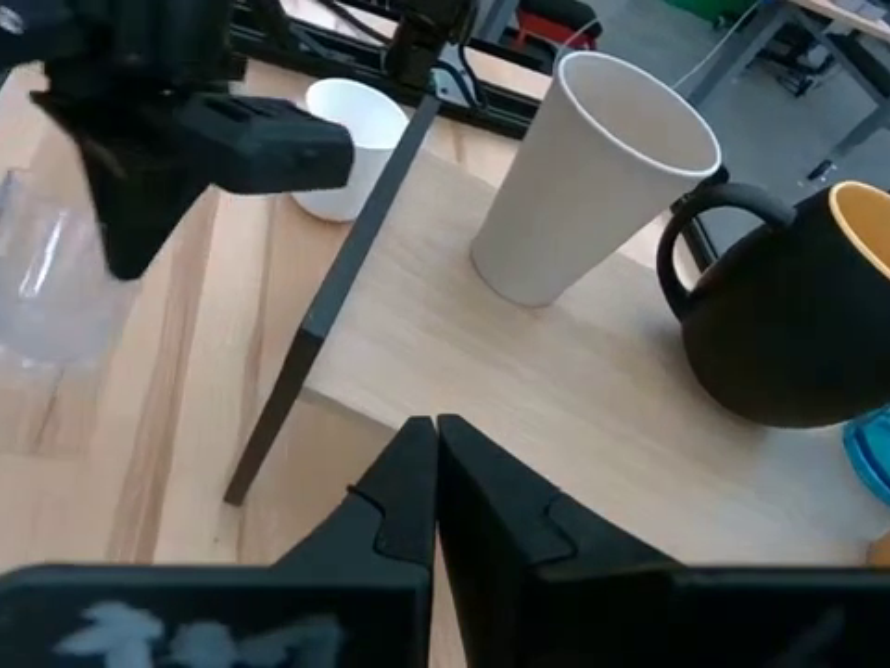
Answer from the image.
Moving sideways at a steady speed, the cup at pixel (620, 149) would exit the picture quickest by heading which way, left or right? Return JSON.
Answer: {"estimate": "right"}
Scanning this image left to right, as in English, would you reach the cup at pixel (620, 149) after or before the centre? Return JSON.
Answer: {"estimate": "after"}
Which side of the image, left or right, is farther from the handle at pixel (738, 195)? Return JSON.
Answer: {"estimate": "left"}
